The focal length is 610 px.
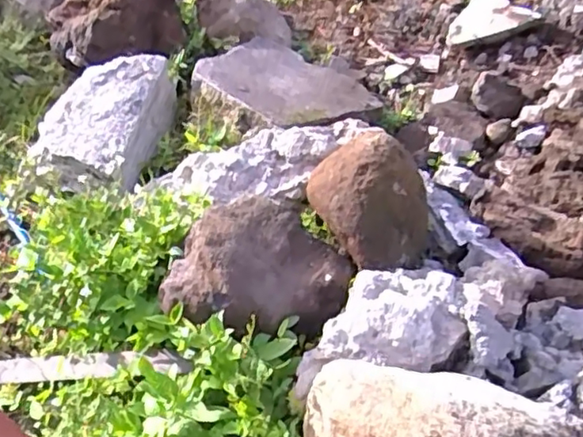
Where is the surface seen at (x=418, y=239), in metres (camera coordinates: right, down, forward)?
(0.222, 0.038, 1.116)

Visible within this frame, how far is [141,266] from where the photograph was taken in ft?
3.438

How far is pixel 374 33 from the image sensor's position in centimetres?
185.1

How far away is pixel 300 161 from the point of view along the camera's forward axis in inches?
50.14

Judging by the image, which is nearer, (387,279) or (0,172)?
(387,279)

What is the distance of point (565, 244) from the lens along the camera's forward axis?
44.06 inches

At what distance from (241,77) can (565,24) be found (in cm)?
86.8

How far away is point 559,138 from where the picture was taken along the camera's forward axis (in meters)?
1.358

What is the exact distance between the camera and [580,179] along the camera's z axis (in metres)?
1.309

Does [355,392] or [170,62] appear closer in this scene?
[355,392]

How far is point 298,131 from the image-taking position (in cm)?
129.8

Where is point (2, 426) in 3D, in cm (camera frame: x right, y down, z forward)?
(-16.8, 12.1, 33.8)

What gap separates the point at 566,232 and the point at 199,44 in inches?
40.86

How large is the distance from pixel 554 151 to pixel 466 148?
0.583 feet

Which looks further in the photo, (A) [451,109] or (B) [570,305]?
(A) [451,109]

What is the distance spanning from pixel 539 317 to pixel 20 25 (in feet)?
5.170

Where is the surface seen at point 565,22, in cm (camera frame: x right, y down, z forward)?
(70.4, -50.9, 169.3)

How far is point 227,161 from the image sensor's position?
1270 mm

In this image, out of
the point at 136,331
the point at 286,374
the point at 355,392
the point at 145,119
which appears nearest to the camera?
the point at 355,392

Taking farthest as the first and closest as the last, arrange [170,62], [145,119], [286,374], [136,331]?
1. [170,62]
2. [145,119]
3. [136,331]
4. [286,374]

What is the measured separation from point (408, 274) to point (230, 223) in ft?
1.004

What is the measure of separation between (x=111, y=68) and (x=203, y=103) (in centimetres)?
25.7

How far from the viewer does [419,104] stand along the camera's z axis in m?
1.587
